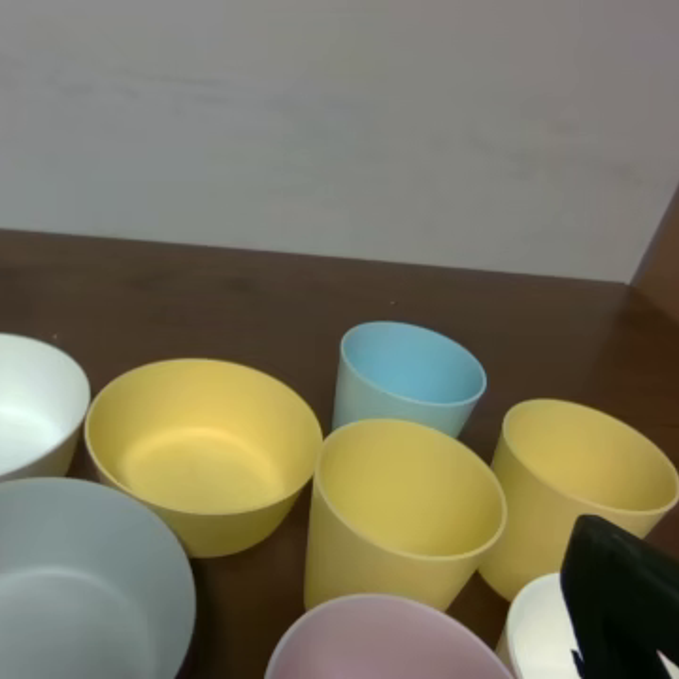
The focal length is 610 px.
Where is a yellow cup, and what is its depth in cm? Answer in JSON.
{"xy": [408, 510], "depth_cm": 28.3}
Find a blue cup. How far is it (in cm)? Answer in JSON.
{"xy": [412, 376], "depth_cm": 35.3}
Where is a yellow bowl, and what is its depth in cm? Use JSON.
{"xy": [202, 434], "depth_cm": 36.6}
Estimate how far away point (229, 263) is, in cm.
58.5
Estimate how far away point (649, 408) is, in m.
0.471
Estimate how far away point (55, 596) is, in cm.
26.2
